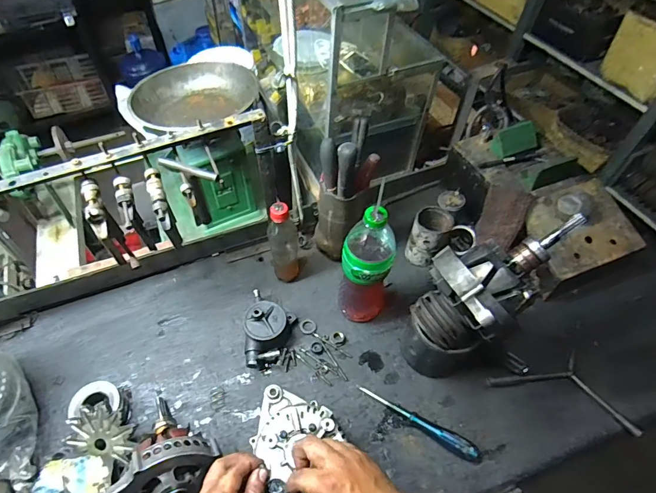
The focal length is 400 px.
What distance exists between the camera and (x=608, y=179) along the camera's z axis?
5.345 feet

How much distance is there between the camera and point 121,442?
0.554 metres

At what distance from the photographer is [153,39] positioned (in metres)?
2.447

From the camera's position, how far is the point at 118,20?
2.307m

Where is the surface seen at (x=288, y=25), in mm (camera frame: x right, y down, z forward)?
(-55, -279, 524)

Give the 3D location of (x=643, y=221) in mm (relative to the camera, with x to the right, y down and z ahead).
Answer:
(1091, -78, 1538)

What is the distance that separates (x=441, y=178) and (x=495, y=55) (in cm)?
136.9

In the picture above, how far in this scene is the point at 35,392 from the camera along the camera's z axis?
63.5 centimetres

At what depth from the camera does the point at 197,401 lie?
2.117 ft

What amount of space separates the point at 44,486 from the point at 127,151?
51.2cm

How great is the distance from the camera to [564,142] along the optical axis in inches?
66.00

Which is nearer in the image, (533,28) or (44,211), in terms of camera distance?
(44,211)

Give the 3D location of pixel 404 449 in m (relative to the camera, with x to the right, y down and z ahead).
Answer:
(0.118, 0.323, 0.620)

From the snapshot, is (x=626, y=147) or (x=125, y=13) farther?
(x=125, y=13)

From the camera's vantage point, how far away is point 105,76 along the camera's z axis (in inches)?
89.15

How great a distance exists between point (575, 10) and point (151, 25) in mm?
2200

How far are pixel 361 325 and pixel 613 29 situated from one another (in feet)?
4.655

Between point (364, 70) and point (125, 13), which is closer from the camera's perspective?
point (364, 70)

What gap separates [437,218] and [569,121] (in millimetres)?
1176

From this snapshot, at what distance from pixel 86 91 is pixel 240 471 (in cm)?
253.7

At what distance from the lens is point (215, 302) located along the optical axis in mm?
759

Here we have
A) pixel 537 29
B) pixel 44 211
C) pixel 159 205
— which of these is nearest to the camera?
pixel 159 205

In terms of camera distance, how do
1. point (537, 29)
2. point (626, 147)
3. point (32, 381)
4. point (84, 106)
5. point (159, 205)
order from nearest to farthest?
point (159, 205)
point (32, 381)
point (626, 147)
point (537, 29)
point (84, 106)
